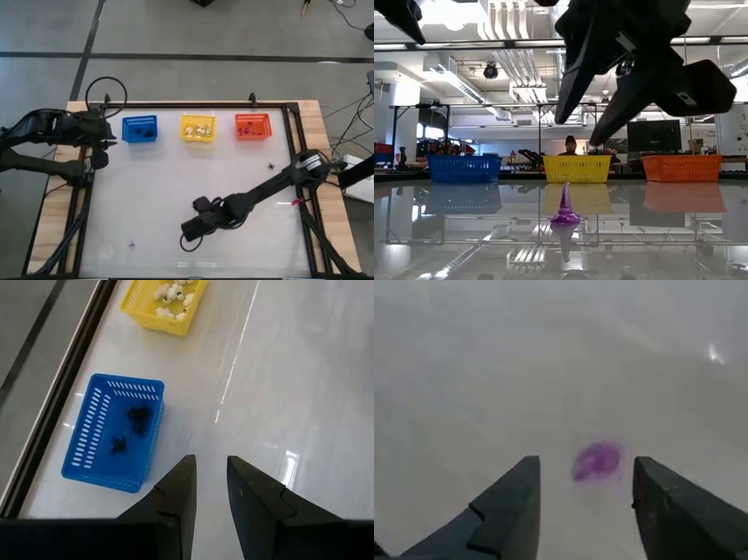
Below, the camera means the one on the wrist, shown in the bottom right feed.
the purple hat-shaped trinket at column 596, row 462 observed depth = 169 mm
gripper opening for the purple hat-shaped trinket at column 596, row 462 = 21 mm
